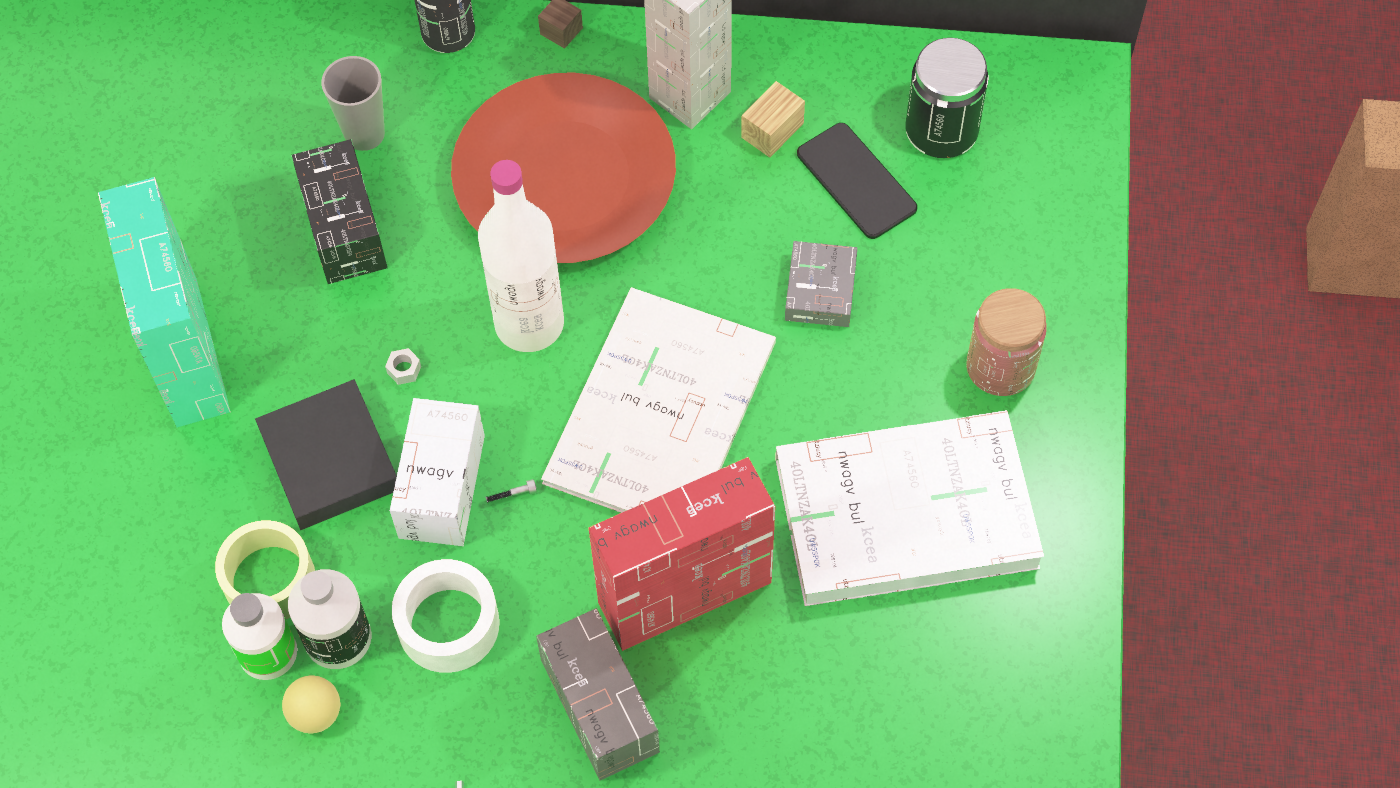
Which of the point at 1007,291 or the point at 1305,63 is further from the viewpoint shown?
the point at 1305,63

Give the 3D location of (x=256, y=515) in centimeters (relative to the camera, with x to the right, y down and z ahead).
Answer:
(-46.3, 12.7, 239.7)

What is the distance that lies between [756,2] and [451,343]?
0.57 meters

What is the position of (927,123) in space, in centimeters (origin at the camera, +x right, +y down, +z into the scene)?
(25.1, -29.8, 253.1)

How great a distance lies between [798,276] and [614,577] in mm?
486

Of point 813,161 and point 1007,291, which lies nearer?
point 1007,291

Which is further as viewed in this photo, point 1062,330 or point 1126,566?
point 1126,566

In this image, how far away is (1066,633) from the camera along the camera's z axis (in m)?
2.33

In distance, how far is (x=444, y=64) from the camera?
2651mm

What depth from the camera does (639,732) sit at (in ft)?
7.26

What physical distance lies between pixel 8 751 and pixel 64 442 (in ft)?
1.12

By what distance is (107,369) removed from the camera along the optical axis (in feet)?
8.12

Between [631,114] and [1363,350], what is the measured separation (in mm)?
1383

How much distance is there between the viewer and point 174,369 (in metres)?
2.34

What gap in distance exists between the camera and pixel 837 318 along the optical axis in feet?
8.12

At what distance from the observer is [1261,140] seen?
360.8 centimetres

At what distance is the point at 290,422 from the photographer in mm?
2410

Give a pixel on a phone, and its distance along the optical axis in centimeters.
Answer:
(857, 180), 256.6 centimeters
